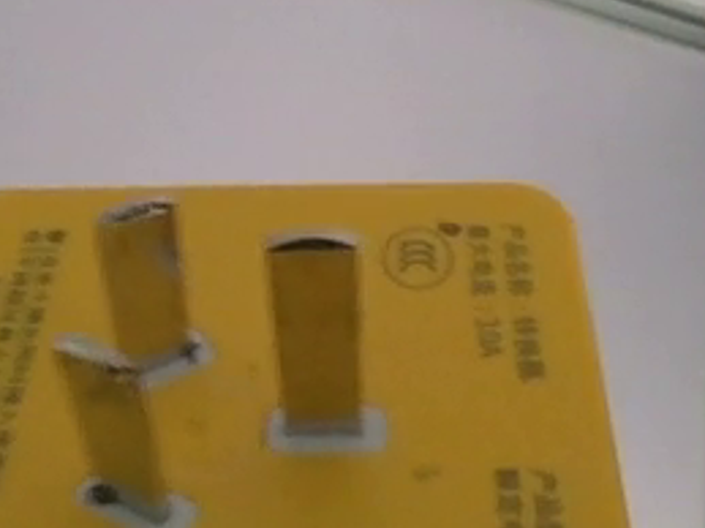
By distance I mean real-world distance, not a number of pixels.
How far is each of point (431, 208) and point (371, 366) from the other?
0.018m

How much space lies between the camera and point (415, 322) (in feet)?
0.316

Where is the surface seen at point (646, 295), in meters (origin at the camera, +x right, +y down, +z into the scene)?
(0.243, 0.026, 1.001)

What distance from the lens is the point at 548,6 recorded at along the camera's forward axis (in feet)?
3.372

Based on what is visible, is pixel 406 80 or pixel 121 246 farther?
pixel 406 80

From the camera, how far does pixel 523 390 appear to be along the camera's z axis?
0.303 feet

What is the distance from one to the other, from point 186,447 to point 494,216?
0.035 metres

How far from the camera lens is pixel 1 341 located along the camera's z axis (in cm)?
9.5

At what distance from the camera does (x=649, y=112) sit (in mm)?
1045

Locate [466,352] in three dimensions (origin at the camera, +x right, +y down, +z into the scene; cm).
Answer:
(0.9, 0.7, 9.5)

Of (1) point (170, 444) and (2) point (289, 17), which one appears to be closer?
(1) point (170, 444)

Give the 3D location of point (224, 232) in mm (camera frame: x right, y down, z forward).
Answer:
(-11, -3, 102)

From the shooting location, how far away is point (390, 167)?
3.076 ft

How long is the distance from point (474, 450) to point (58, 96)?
0.800 metres

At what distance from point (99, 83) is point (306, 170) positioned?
17.0cm

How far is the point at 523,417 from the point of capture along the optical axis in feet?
0.298

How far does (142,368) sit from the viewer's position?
9.3 centimetres

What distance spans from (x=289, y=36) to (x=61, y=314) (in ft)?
2.792

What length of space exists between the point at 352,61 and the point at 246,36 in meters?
0.089

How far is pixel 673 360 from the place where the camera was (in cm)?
99.5
